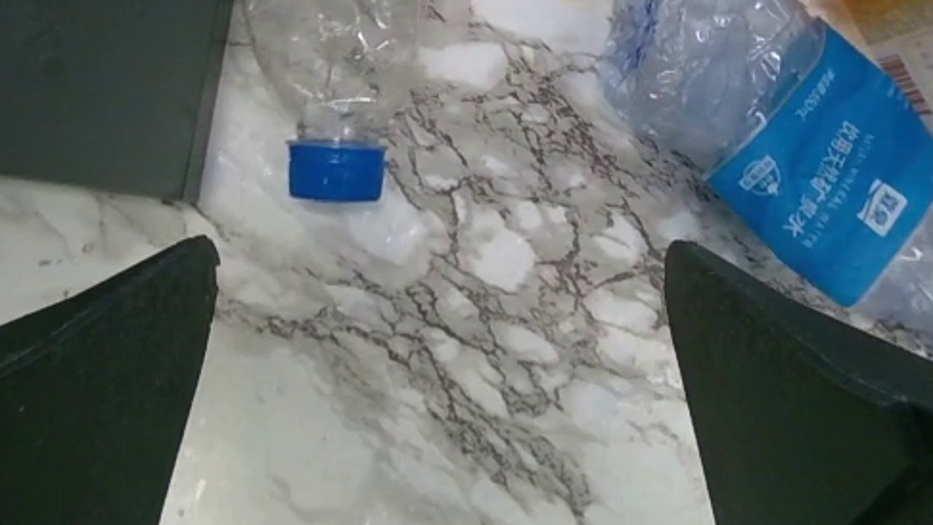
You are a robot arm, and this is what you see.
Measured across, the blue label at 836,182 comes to 6 cm.
